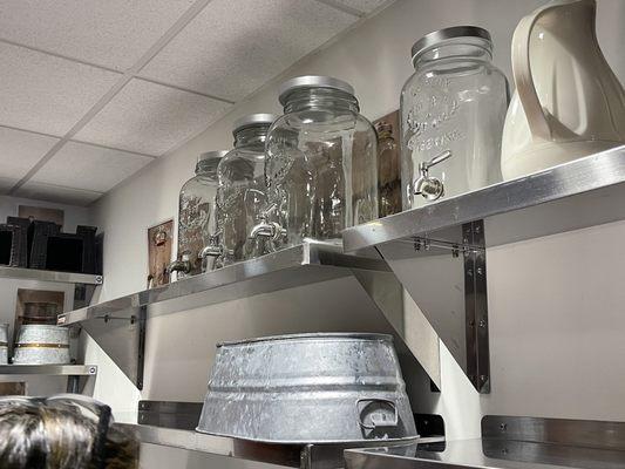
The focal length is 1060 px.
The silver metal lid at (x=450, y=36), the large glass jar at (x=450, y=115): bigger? large glass jar
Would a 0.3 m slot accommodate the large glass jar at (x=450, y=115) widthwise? yes
